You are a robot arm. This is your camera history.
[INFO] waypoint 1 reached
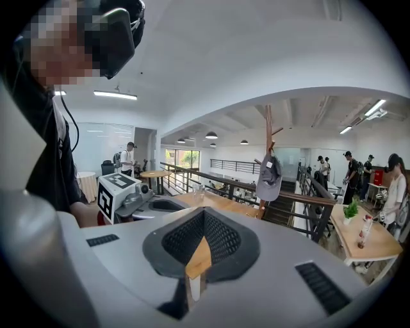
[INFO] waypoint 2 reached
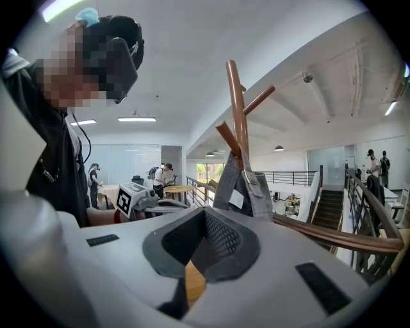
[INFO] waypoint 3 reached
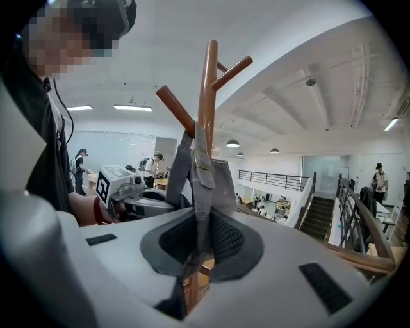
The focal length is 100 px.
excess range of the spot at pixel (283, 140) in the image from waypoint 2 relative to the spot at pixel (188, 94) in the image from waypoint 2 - 6.6 ft
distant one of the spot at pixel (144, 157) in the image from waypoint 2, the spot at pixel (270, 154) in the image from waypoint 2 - the spot at pixel (270, 154) in the image from waypoint 2
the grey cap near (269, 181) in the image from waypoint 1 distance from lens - 1.8 ft
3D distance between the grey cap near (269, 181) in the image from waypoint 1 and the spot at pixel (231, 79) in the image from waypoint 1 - 5.7 ft
